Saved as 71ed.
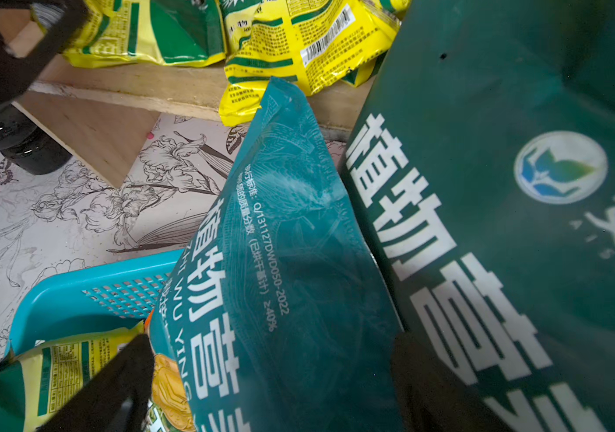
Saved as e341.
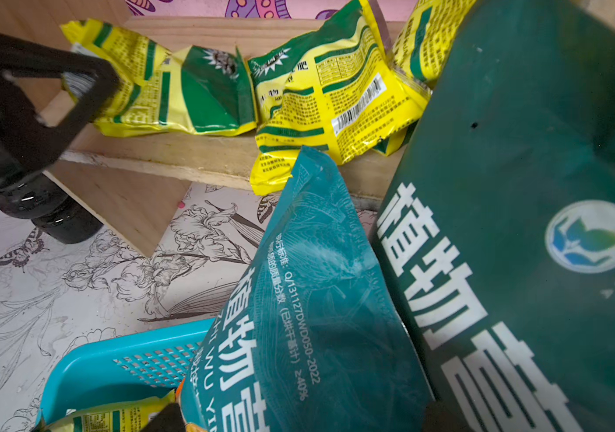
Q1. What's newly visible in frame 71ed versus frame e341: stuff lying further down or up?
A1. down

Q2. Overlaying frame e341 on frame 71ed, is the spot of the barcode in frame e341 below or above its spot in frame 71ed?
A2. below

